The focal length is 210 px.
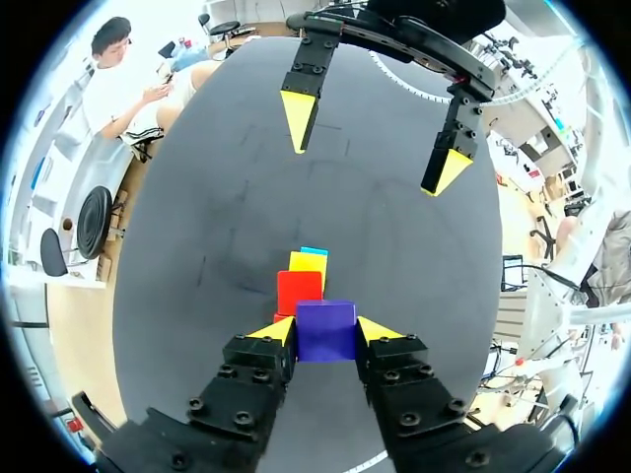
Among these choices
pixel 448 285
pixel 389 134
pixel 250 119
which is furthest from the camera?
pixel 389 134

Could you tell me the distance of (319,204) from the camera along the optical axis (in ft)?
0.905

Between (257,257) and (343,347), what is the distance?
187 millimetres

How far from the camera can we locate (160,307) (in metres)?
0.221

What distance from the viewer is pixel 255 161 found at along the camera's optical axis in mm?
279

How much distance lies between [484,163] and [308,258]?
446mm

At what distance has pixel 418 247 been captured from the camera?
0.279m

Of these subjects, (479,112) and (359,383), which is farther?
(359,383)

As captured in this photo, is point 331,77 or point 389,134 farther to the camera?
point 331,77

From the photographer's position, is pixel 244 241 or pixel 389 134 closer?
pixel 244 241

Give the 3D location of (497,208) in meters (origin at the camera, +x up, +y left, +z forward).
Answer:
(0.068, -0.357, 0.317)

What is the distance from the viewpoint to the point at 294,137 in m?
0.112

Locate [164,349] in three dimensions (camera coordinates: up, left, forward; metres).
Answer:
(-0.162, 0.241, 0.209)

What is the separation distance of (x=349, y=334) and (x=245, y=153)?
291mm

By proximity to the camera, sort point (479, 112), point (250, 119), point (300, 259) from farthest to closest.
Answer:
point (250, 119)
point (300, 259)
point (479, 112)

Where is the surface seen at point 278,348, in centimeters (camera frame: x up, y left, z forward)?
(-4.3, 1.9, 7.5)

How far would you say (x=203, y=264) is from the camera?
0.798 feet

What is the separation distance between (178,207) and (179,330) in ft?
0.592

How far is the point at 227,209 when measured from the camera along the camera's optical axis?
26.1 cm

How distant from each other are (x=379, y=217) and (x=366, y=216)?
0.062 feet

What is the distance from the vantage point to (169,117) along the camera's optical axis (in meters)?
0.557

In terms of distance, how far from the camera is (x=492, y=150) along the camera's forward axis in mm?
1219

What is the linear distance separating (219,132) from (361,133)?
0.240 m
